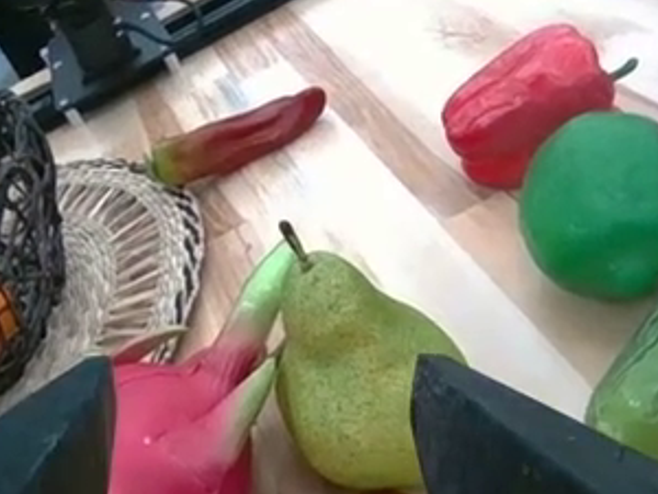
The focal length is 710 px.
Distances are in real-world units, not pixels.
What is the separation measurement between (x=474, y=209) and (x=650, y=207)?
0.377ft

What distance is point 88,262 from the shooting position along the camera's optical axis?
46.9 centimetres

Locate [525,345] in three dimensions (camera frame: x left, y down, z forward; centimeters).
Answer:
(-8.2, 4.3, 32.9)

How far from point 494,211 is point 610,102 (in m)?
0.073

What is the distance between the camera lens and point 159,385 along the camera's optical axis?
27.5 cm

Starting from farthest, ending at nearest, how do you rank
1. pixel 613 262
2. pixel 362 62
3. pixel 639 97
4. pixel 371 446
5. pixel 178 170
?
pixel 362 62 > pixel 178 170 > pixel 639 97 > pixel 613 262 > pixel 371 446

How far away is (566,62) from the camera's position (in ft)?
1.211

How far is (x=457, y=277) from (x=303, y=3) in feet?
1.334

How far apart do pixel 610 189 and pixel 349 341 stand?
120 mm

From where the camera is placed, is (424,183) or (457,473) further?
(424,183)

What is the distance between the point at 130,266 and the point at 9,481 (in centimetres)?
40.3

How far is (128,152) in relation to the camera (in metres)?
0.584

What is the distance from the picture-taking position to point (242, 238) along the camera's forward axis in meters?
0.448

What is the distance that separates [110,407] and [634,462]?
0.218ft

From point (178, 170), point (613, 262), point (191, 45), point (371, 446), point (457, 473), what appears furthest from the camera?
point (191, 45)

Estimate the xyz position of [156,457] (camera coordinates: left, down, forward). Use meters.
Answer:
(0.062, 0.076, 0.251)

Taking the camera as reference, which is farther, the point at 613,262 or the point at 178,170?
the point at 178,170

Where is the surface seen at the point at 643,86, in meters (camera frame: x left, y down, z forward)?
(-0.168, -0.087, 0.433)

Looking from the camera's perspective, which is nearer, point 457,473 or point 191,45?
point 457,473

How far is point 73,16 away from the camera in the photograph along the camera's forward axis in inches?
24.98

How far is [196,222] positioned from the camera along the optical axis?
463 mm

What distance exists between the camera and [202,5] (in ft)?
2.400

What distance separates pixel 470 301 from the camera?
35.6 cm
